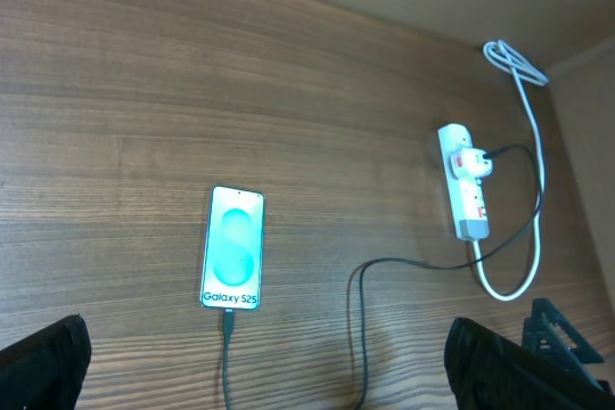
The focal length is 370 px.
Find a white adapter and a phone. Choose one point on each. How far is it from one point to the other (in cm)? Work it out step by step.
White adapter: pixel (468, 166), depth ≈ 59.6 cm
Phone: pixel (235, 226), depth ≈ 45.0 cm
Gap in the image plane ≈ 37.4 cm
Depth gap = 59.6 − 45.0 = 14.6 cm
Total distance = √(gap in the image plane² + depth gap²) = √(37.4² + 14.6²) = 40.1 cm
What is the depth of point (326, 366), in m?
0.464
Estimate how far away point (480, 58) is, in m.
0.781
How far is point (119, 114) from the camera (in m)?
0.432
